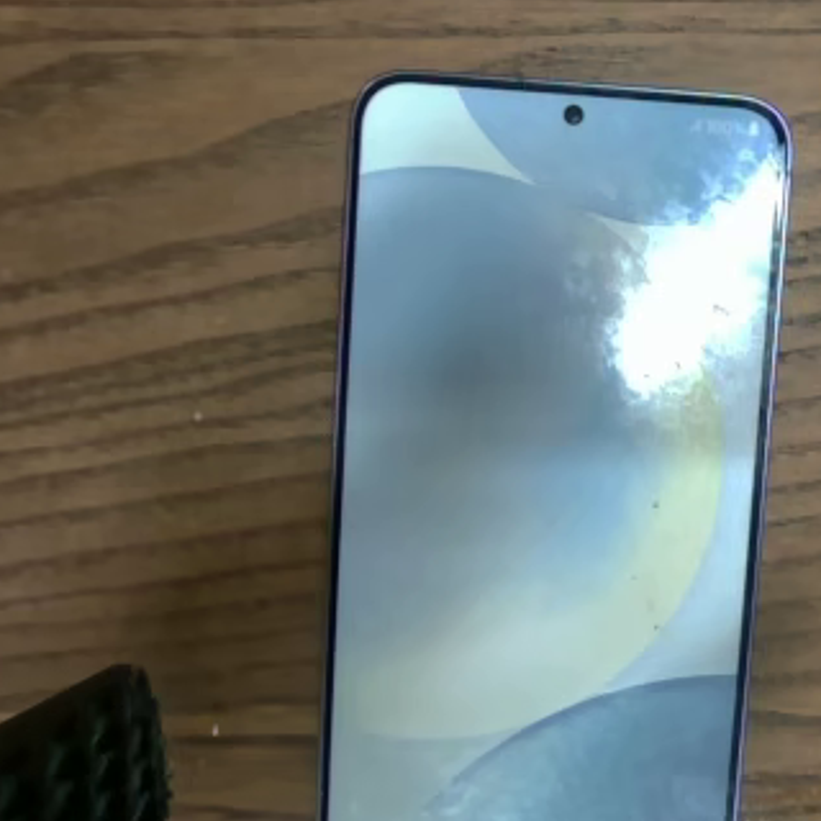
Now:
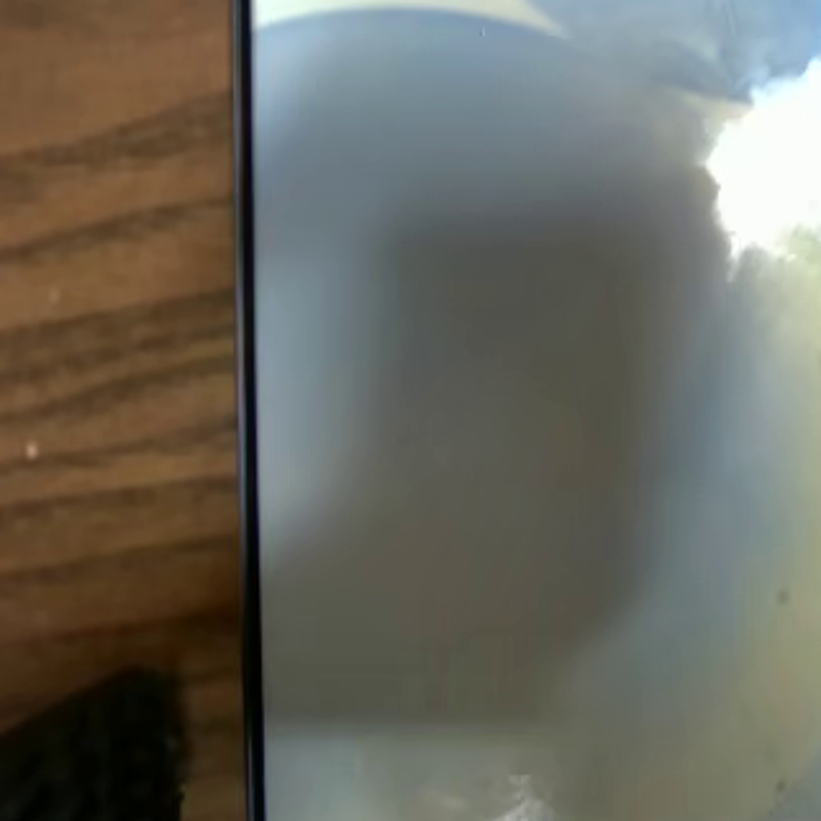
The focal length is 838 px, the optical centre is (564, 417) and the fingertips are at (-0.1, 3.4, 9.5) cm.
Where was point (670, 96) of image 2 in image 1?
[590, 218]
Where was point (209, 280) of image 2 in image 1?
[317, 315]
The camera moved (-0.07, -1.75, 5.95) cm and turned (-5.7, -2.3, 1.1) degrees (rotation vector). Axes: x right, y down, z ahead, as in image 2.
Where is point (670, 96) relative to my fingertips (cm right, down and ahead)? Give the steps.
Match in image 1: (590, 218)
Lens distortion: small
With the camera's turn undone = (590, 218) rotated by (5.7, 2.3, -1.1) degrees = (620, 126)
Parallax in x = 620 - 670 = -50 px
Pixels from centre = 620 - 564 = 56 px
Depth = (focal length * move right - pixels from centre * move ahead) / parallax = (838 * (-0.07) - 56 * 5.95) / (-50) = (-58.66 - 333.2) / (-50) = -391.86 / (-50) = 7.8 cm
Right of the camera = (x - centre x) * depth / focal length = (670 - 564) * 7.8 / 838 = 1.0 cm
Down from the camera = (y - centre y) * depth / focal length = (96 - 417) * 7.8 / 838 = -3.0 cm
Offset = (right, down, depth) - fingertips = (1.0, -3.0, 7.8) - (-0.1, 3.4, 9.5) = (1.1, -6.4, -1.7) cm
Between the fingers? no
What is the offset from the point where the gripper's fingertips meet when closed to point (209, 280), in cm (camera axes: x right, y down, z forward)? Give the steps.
Match in image 1: (317, 315)
Lens distortion: small
With the camera's turn undone = (317, 315) rotated by (5.7, 2.3, -1.1) degrees = (347, 235)
Parallax in x = 347 - 209 = 138 px
Pixels from centre = 347 - 564 = -217 px
Depth = (focal length * move right - pixels from centre * move ahead) / parallax = (838 * (-0.07) - (-217) * 5.95) / 138 = (-58.66 - (-1291.15)) / 138 = 1232.49 / 138 = 8.9 cm
Right of the camera = (x - centre x) * depth / focal length = (209 - 564) * 8.9 / 838 = -3.8 cm
Down from the camera = (y - centre y) * depth / focal length = (280 - 417) * 8.9 / 838 = -1.5 cm
Offset = (right, down, depth) - fingertips = (-3.8, -1.5, 8.9) - (-0.1, 3.4, 9.5) = (-3.7, -4.9, -0.6) cm
Between the fingers? no
